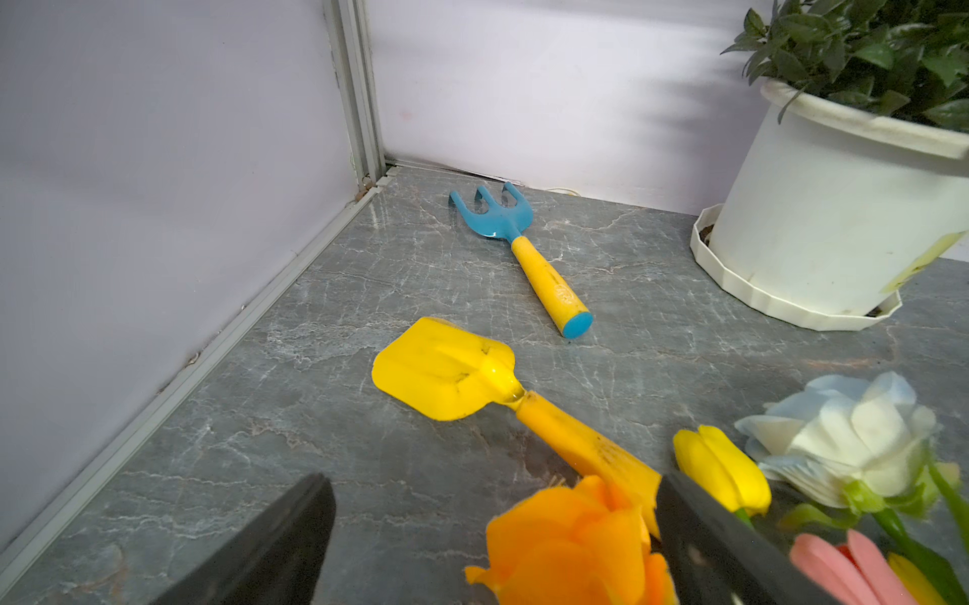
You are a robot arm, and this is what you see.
jaw tips to the yellow shovel forward along the approach axis = 4.0 in
the yellow shovel sideways correction = 1.1 in left
tool-frame planar end effector move to the orange tulip at (570, 543) = 1.1 in right; 1.3 in down
the orange tulip at (570, 543) range from camera = 4.5 in
